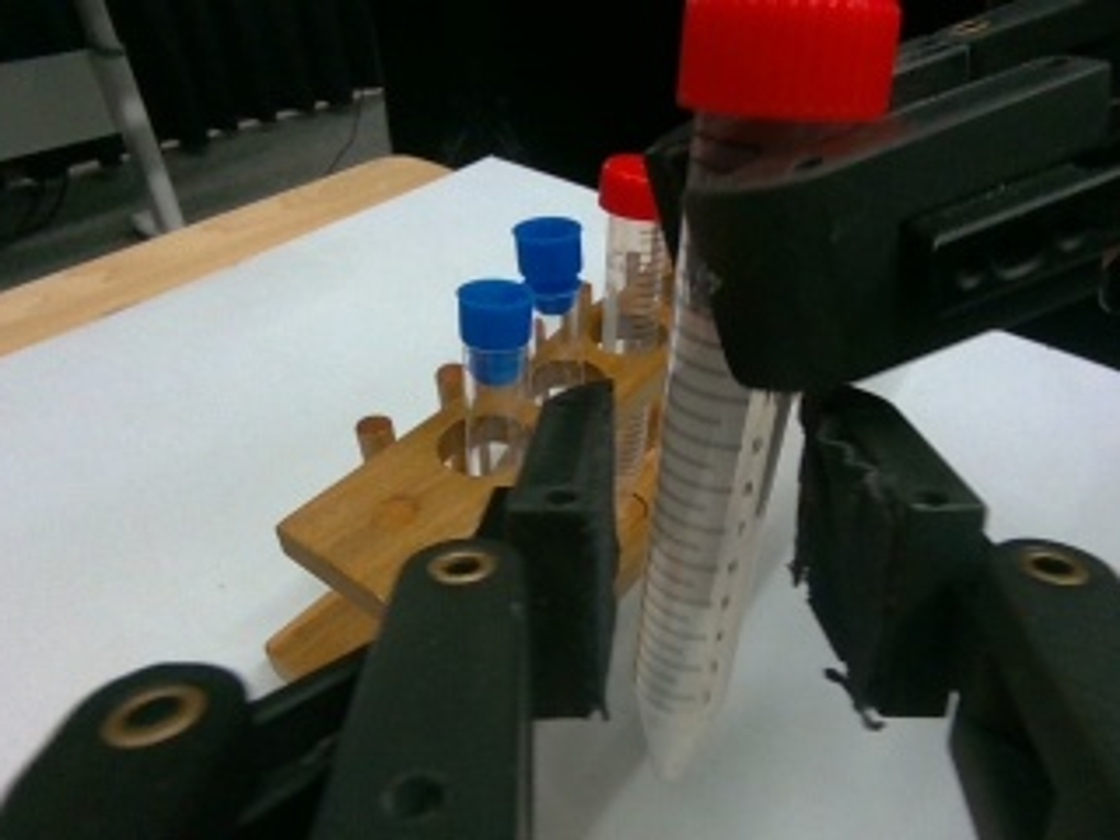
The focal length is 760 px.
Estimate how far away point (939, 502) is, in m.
0.075
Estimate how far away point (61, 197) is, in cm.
177.1
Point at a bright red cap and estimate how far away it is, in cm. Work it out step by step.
Pixel: (785, 61)
Edges: (684, 61), (894, 61)
Apparent size = 894 - 684 = 210 px
Physical size ≈ 2.1 cm
Depth = focal length × physical size / apparent size = 760 × 2.1 / 210 = 7.6 cm
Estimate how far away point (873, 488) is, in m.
0.078
